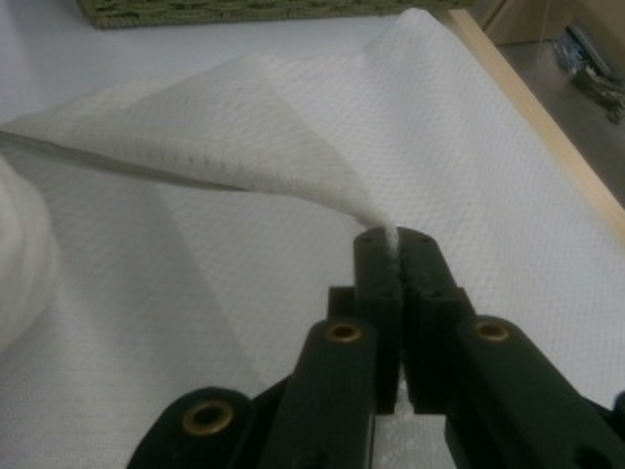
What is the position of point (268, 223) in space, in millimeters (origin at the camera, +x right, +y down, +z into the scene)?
(-24, -6, 245)

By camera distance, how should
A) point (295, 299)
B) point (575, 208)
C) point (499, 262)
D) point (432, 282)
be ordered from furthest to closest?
1. point (575, 208)
2. point (499, 262)
3. point (295, 299)
4. point (432, 282)

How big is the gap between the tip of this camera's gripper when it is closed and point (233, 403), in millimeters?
62

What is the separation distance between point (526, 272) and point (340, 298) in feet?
0.80

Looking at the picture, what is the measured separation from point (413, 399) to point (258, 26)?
319mm

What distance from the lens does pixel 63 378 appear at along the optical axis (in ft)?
0.62

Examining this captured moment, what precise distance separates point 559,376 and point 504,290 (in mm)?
229

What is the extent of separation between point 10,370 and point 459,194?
0.26 metres

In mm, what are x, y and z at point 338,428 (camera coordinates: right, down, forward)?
(3, 23, 51)

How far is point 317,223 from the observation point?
24.7 centimetres

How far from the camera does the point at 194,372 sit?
0.20 metres

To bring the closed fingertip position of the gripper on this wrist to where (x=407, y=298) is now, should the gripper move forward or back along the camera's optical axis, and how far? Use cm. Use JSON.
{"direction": "back", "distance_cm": 2.8}

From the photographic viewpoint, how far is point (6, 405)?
0.586 feet

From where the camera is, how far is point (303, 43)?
0.33 m

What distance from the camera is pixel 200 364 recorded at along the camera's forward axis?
0.20 meters

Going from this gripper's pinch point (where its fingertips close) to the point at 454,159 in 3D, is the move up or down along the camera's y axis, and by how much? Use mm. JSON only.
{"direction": "up", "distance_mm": 60}

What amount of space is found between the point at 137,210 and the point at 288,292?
0.09 meters

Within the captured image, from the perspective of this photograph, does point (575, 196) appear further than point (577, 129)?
No

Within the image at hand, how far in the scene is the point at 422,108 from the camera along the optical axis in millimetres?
311

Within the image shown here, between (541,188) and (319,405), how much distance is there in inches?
13.27

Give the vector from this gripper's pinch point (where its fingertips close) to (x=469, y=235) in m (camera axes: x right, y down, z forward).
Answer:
(0.085, -0.006, 0.162)

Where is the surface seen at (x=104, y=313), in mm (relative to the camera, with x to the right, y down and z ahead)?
(-95, 36, 204)

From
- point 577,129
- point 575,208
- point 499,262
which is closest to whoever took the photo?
point 499,262

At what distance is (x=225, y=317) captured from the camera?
217 millimetres

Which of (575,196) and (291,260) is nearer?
(291,260)

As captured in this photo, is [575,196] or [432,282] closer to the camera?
[432,282]

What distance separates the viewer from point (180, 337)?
20.7cm
